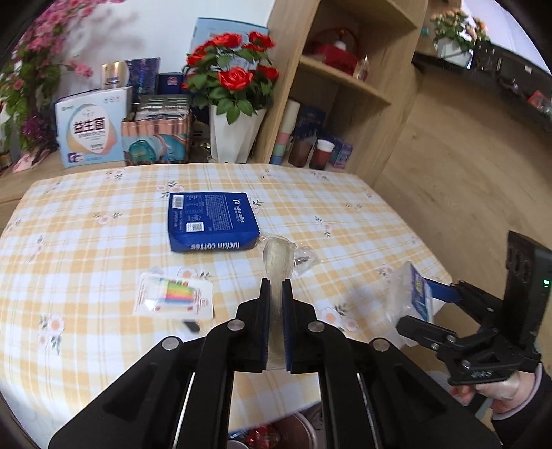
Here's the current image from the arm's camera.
In camera coordinates, the spot at x=347, y=255 has a depth of 42.3 centimetres.
The camera depth at the spot at x=311, y=197 is 56.5 centimetres.
Measured from the camera, the spot at x=278, y=179 is 58.8 centimetres away.
From the viewpoint of this photo, the spot at x=119, y=150 is 49.8 centimetres away.
The depth of the spot at x=430, y=274 is 45.8 centimetres.
